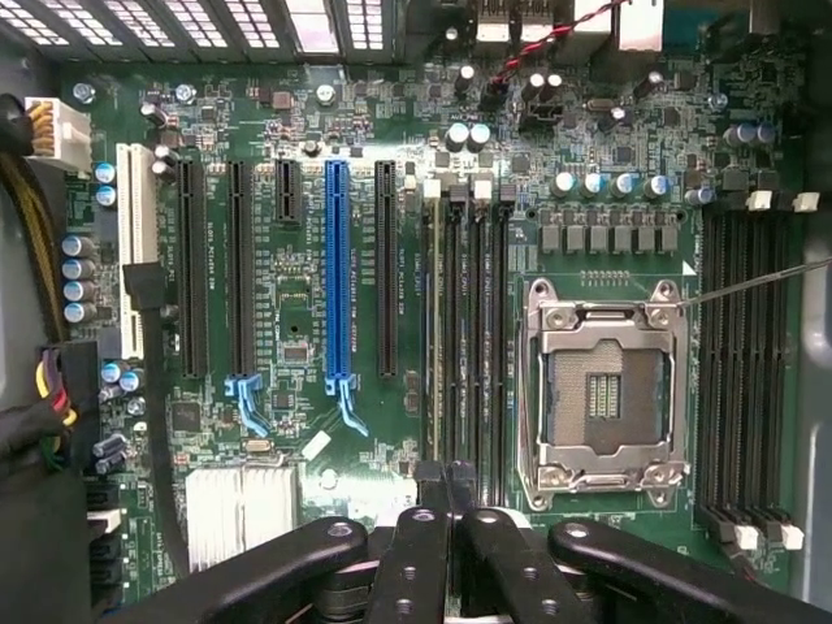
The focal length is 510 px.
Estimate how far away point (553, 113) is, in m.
0.211
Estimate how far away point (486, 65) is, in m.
0.216
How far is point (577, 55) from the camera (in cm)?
21.0
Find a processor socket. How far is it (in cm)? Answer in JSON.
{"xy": [602, 364], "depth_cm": 22.3}
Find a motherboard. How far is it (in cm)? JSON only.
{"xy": [420, 269], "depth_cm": 22.0}
